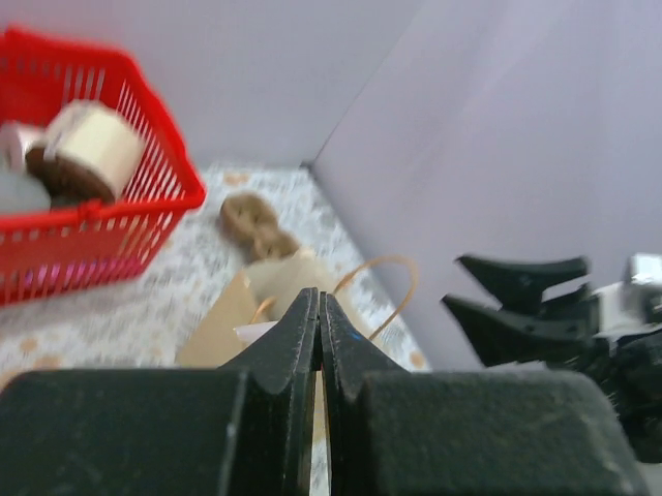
What is the distance between the camera and point <638, 393> in centimeters? Return JSON.

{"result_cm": 37.8}

Can you tell how far point <49, 154> is from the camera in centimeters? Return JSON.

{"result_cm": 51.4}

How much distance separates the camera from point <353, 69> in centimeters? Return JSON.

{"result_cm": 93.7}

From point <379, 51>, how far is point <554, 224> in centimeters? Return JSON.

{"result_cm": 54.3}

what's the real distance point <49, 154> to point <353, 69>
Answer in centimeters. Return JSON.

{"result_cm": 66.7}

how far between point <262, 257> and point <513, 353>
Answer in centimeters. Return JSON.

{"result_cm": 50.2}

